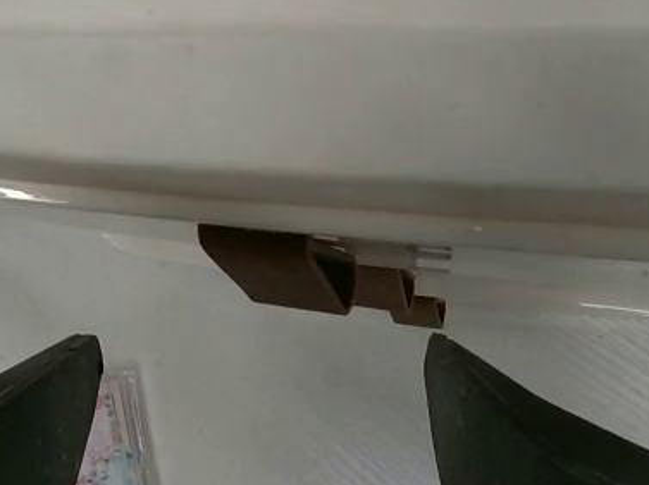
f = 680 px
> How far away from the viewer does the spot at pixel (119,236) sit? Answer in a sentence.
In this image, the depth of the spot at pixel (119,236) is roughly 36.3cm.
> How far away from the viewer does the spot at pixel (584,372) sit? Answer in a sentence.
In this image, the depth of the spot at pixel (584,372) is roughly 29.0cm.
> How far away from the viewer does the spot at pixel (193,423) sit? Answer in a sentence.
In this image, the depth of the spot at pixel (193,423) is roughly 33.8cm.
> How far away from the viewer does the spot at pixel (389,382) sit? Answer in a sentence.
In this image, the depth of the spot at pixel (389,382) is roughly 31.2cm.
